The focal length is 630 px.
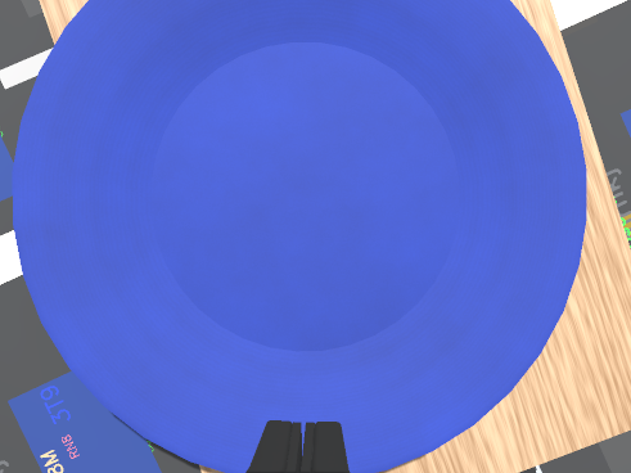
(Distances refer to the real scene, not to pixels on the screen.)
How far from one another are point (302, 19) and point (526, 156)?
0.121 m

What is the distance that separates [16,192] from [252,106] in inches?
4.25

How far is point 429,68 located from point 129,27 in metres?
0.137

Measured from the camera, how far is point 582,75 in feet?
1.000

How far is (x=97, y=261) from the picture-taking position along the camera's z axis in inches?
11.05

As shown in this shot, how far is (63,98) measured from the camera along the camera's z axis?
0.888 feet

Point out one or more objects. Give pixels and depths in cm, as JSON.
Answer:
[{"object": "plate", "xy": [300, 189], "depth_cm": 29.3}]

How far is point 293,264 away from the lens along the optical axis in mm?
295

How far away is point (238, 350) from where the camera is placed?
0.293 meters

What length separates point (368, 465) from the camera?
280mm

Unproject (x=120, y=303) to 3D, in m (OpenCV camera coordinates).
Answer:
(-0.087, 0.030, 0.283)

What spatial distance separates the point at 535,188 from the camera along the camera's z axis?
28.7 cm

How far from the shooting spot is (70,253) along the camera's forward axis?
27.6 centimetres

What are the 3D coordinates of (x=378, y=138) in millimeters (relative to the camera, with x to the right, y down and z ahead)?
(30, -46, 295)

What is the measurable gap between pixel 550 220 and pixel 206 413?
7.01 inches
